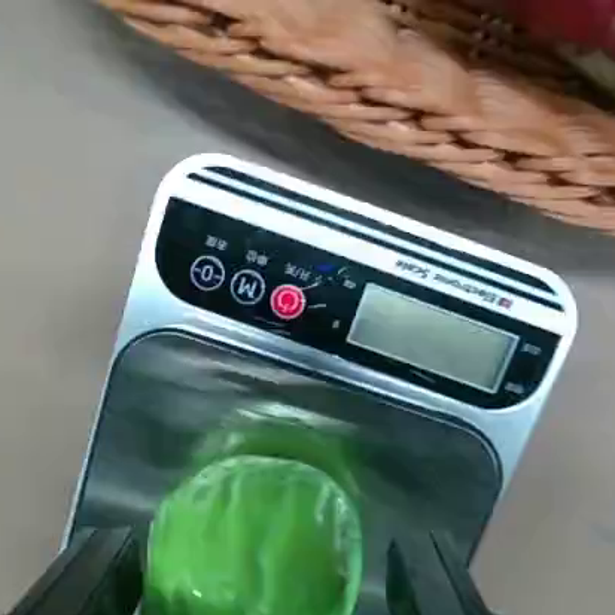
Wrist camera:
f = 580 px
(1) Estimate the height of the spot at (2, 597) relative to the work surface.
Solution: 0.0 cm
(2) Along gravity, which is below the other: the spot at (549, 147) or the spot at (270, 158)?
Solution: the spot at (270, 158)
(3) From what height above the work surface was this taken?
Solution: 21.5 cm
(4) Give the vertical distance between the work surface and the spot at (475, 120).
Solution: 6.5 cm
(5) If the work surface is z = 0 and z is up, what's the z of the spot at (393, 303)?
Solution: 2.0 cm
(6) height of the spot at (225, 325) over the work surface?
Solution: 2.0 cm
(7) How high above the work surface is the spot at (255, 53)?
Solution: 6.2 cm
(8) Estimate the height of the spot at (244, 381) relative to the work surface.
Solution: 2.1 cm
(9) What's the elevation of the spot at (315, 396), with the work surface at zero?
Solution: 2.1 cm
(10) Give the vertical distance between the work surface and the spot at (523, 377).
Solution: 2.1 cm
